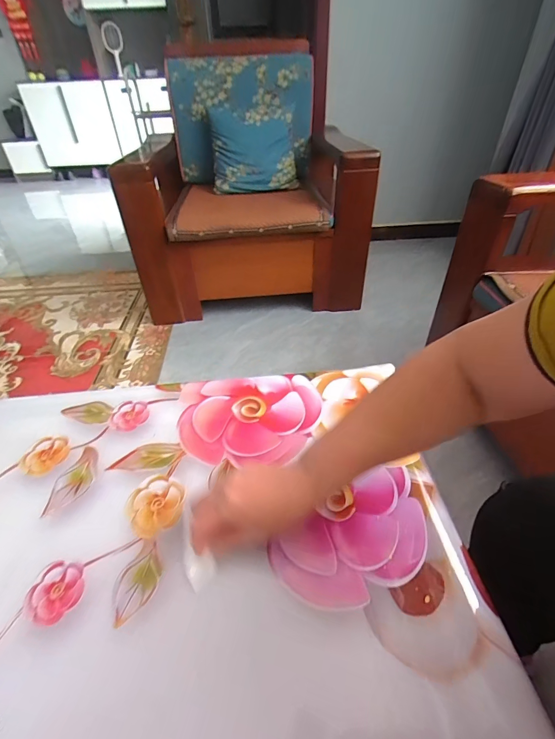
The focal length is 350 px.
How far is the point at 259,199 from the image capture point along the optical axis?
4.943 feet

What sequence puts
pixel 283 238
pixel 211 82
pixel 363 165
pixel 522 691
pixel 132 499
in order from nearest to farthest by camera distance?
pixel 522 691, pixel 132 499, pixel 363 165, pixel 283 238, pixel 211 82

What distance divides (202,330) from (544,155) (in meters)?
1.507

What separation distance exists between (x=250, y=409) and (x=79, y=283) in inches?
73.43

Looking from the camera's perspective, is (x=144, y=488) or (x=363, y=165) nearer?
(x=144, y=488)

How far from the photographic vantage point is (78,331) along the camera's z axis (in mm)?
1499

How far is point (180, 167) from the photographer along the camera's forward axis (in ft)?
5.645

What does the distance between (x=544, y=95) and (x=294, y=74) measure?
943 mm

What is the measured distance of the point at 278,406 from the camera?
0.508 meters

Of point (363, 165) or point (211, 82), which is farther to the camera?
point (211, 82)

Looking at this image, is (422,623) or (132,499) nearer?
(422,623)

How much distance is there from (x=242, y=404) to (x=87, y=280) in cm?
186.0

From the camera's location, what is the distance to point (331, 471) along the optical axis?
12.85 inches

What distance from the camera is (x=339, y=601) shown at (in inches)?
12.34

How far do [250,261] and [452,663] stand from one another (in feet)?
4.657

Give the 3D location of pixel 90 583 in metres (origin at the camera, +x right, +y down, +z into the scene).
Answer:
(-0.180, 0.206, 0.333)

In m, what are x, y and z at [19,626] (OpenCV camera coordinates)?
(-0.227, 0.226, 0.305)

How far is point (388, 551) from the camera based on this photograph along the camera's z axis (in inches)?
13.56

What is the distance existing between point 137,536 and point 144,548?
18 millimetres

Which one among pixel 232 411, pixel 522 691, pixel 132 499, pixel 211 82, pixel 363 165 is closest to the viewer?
pixel 522 691

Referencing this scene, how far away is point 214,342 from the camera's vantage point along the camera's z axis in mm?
1573

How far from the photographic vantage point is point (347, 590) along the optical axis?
0.320m

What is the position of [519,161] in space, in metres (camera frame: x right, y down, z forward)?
(0.938, -0.809, 1.348)
